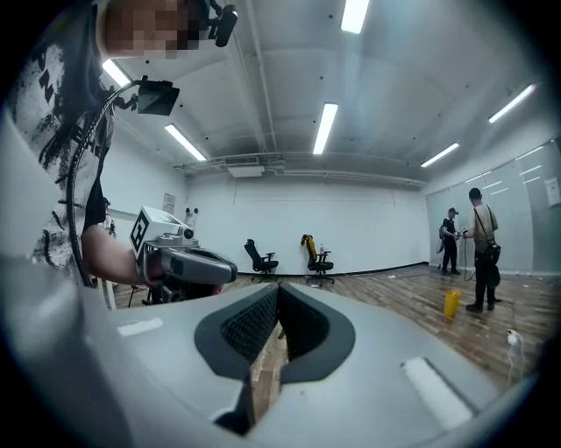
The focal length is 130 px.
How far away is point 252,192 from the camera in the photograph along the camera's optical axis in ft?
12.741

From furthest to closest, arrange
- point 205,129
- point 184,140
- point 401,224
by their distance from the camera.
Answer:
1. point 401,224
2. point 205,129
3. point 184,140

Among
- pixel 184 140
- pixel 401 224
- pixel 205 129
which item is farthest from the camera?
pixel 401 224

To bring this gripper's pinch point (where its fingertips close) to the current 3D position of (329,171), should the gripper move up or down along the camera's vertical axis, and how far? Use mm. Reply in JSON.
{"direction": "up", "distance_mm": 1204}

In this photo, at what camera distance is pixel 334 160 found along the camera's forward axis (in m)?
3.676

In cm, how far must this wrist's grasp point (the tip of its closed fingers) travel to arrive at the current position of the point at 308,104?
310.6

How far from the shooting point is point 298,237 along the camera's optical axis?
359.1 centimetres

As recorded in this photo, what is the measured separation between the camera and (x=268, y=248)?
3.603m

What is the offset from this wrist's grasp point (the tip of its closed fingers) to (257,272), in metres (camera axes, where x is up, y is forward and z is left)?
(-1.504, 3.432, 0.645)

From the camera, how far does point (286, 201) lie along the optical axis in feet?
12.352

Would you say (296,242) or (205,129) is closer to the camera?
(205,129)

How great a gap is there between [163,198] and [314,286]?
15.043 feet

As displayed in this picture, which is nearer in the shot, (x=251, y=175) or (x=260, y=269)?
(x=260, y=269)

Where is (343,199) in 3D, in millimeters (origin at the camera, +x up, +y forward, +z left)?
(531, 3657, -1829)

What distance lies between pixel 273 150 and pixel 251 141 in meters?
0.689

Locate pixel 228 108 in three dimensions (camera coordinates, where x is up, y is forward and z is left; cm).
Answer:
(212.1, 207.5, 101.9)

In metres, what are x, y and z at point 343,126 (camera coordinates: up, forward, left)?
(2.213, 2.692, -1.523)

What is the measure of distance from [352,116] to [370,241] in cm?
331.1

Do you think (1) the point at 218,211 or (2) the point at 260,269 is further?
(1) the point at 218,211

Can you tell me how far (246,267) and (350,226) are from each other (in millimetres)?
3163

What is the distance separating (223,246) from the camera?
3.700 meters

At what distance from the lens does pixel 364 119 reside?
239.4 cm

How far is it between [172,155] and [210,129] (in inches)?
53.86

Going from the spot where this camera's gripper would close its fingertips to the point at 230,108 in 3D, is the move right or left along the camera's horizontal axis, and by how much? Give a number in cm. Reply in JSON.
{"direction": "left", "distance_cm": 97.2}

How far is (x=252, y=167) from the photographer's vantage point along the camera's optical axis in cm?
327.4

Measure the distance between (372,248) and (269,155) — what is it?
12.783 feet

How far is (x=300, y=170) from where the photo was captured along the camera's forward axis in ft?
10.674
